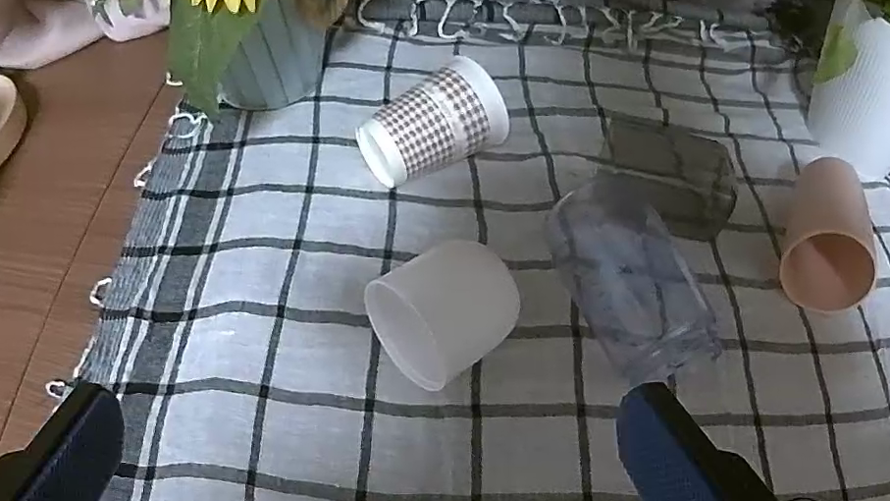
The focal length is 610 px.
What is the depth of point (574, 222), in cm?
32.9
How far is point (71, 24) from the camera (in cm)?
61.0
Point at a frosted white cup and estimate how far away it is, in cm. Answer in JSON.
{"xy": [450, 305], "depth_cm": 30.0}
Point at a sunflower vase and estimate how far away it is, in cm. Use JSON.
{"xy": [276, 65], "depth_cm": 47.0}
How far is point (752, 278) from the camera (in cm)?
36.3
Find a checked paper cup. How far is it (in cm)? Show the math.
Pixel: (439, 123)
Opposite edges: (363, 157), (498, 89)
Apparent size = sqrt((498 - 363)^2 + (157 - 89)^2) = 151 px
Actual size ≈ 10.6 cm
Distance from the camera = focal length * actual size / apparent size = 610 * 10.6 / 151 = 42.8 cm
